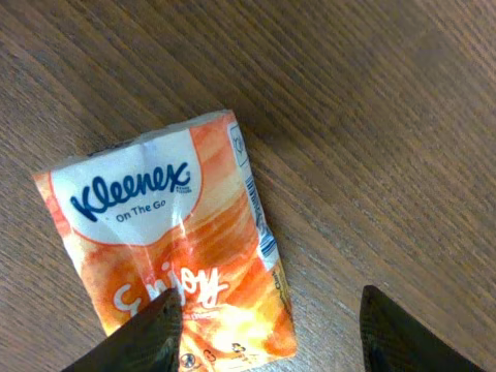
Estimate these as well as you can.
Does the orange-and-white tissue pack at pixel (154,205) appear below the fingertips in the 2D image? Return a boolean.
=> false
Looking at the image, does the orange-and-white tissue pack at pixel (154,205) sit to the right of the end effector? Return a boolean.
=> false
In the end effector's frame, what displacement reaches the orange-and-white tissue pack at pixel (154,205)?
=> 1.2 inches left, then 1.1 inches up, then 0.2 inches forward
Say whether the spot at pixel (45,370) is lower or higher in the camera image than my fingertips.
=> lower
